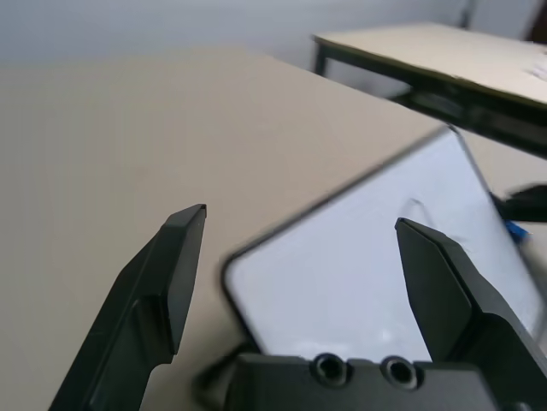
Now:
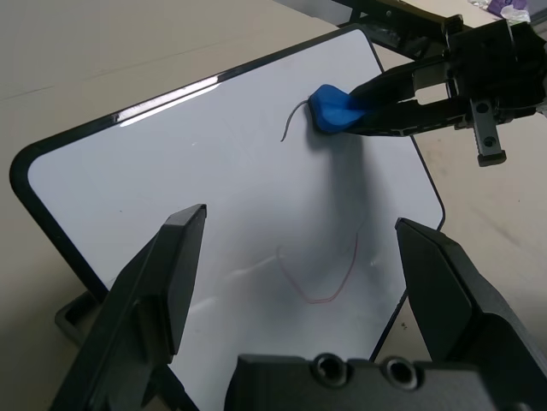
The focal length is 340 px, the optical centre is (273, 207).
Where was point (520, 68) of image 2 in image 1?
out of view
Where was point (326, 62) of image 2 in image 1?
[429, 166]
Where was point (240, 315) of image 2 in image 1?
hidden
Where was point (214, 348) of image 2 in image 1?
out of view
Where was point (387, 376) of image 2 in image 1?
on the gripper
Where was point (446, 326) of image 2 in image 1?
on the gripper
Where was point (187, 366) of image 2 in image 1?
out of view
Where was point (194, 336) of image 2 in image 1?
out of view
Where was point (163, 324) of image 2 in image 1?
on the gripper
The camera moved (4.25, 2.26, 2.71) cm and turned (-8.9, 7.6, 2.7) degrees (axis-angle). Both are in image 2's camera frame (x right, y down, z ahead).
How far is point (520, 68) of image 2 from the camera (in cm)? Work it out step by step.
In image 1: out of view, so can't triangulate
Depth by eye ≈ 17.7 cm
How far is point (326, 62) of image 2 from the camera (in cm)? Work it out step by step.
In image 1: (429, 166)
Lens distortion: small
Corrected for the turn = (429, 166) rotated by (8.9, -7.6, -2.7) degrees = (378, 108)
Shift in x = 378 - 326 = 52 px
Pixels from centre = 378 - 273 = 105 px
Depth = (focal length × move right - pixels from centre × move ahead) / shift = (340 × 4.25 - 105 × 2.71) / 52 = (1445 - 284.55) / 52 = 1160.45 / 52 = 22.3 cm
